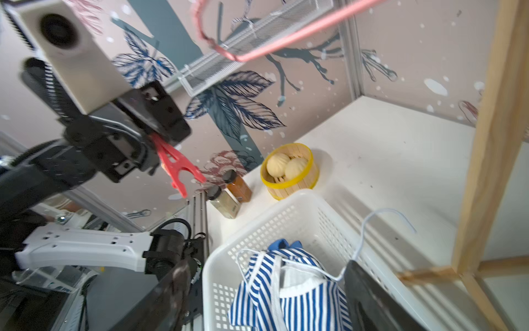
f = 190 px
Which direction, left or right, in the camera's frame, would you tell someone to slide the gripper so it sits level with the red clothespin at pixel 180,160 side to side? left
Would tapping the red clothespin at pixel 180,160 from the left move it closer to the middle of the image? yes
